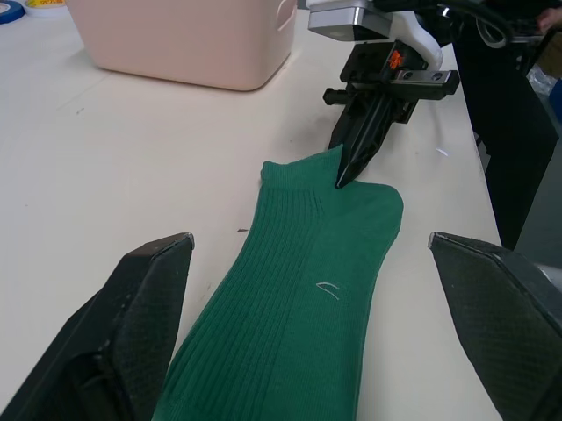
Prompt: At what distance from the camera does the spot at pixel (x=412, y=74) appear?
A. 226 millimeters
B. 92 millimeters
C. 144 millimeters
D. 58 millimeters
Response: A

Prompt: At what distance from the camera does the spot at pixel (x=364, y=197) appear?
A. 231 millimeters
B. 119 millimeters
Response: A

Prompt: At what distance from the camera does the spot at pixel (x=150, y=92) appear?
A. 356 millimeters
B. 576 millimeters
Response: A

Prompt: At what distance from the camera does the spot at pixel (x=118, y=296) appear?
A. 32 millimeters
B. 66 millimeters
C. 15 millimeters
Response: B

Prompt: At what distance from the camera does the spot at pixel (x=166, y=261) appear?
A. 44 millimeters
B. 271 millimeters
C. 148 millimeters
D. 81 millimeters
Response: D

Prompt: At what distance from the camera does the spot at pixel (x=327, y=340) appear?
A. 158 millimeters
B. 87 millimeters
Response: A

